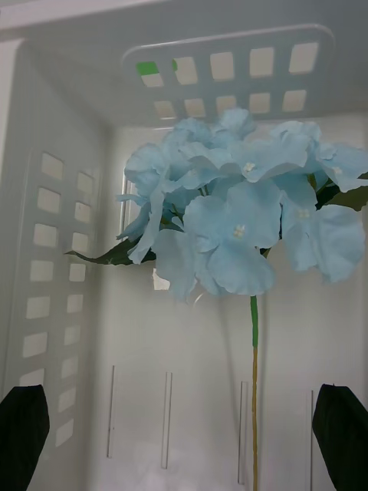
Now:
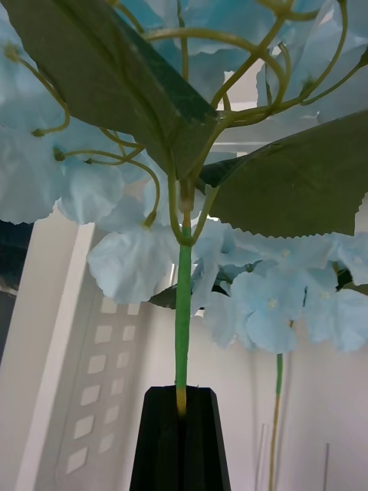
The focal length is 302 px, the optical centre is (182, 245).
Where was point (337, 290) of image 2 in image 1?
[317, 208]
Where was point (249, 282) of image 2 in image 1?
[207, 209]
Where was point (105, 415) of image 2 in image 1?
[57, 402]
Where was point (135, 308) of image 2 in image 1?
[79, 274]
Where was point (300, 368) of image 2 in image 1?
[277, 315]
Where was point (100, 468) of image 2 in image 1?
[60, 462]
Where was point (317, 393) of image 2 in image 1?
[298, 339]
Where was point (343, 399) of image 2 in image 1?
[326, 341]
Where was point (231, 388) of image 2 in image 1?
[202, 348]
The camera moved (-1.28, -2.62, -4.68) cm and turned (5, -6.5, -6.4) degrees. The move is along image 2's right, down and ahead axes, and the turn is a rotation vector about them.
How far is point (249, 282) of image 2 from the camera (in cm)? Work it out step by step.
Same point in image 1: (207, 209)
Lens distortion: small
Corrected for the turn = (207, 209) rotated by (-5, 6.5, 6.4) degrees = (244, 240)
Disparity in y = 240 - 282 = -42 px
Pixels from centre = 240 - 245 = -5 px
Depth = (focal length · move down - pixels from centre · move ahead) / disparity = (302 · (-2.62) - (-5) · (-4.68)) / (-42) = (-791.24 - 23.4) / (-42) = -814.64 / (-42) = 19.4 cm
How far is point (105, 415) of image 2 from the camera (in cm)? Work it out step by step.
Same point in image 1: (57, 402)
Lens distortion: small
Corrected for the turn = (57, 402) rotated by (-5, 6.5, 6.4) degrees = (73, 416)
Disparity in x = 73 - 105 = -32 px
Pixels from centre = 73 - 182 = -109 px
Depth = (focal length · move right - pixels from centre · move ahead) / disparity = (302 · (-1.28) - (-109) · (-4.68)) / (-32) = (-386.56 - 510.12) / (-32) = -896.68 / (-32) = 28.0 cm
